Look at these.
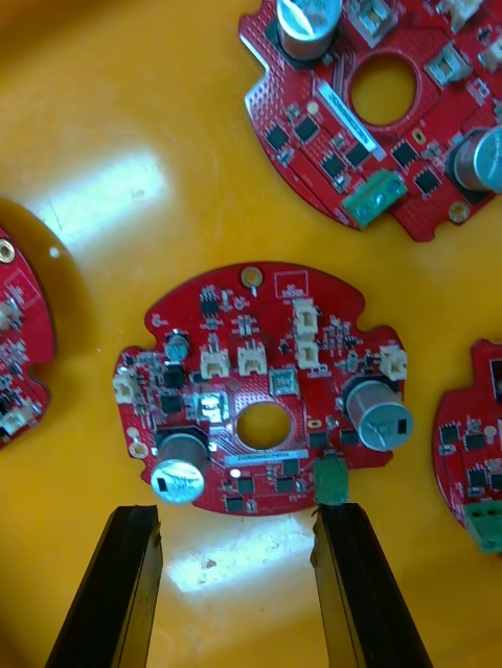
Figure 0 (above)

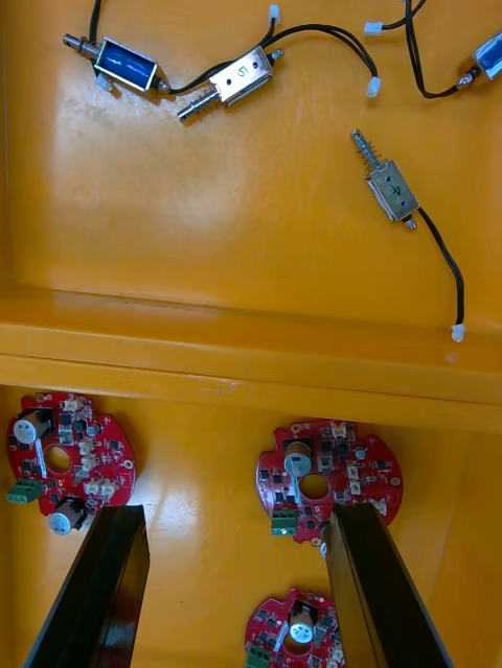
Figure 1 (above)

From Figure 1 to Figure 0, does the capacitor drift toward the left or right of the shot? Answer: Right
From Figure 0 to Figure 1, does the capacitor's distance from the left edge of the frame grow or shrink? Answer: Shrink
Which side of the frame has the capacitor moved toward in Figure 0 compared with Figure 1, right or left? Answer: Right
